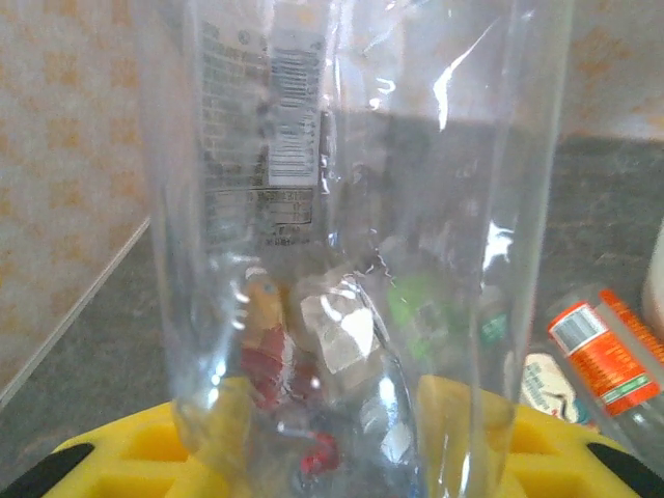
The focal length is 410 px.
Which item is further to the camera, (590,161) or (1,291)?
(1,291)

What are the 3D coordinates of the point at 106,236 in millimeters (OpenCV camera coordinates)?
(-412, -17, 721)

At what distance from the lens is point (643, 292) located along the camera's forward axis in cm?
32.8

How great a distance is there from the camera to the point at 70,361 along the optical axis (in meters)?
0.57

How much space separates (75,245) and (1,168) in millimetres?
158

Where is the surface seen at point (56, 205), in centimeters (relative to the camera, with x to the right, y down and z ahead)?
(-44.9, -6.4, 64.5)

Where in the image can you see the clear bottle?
(353, 208)

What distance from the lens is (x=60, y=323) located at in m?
0.69

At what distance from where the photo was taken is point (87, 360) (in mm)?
560

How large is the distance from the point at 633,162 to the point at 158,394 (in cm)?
59.6

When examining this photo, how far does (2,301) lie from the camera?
622 millimetres

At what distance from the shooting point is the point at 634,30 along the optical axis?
363 mm

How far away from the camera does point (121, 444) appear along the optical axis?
0.209 ft

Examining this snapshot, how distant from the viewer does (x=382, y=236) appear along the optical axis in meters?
0.21

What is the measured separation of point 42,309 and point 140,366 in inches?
11.25

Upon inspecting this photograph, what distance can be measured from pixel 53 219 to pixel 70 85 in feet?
0.69

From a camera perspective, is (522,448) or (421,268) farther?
(421,268)

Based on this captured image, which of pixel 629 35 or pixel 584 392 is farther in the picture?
pixel 629 35
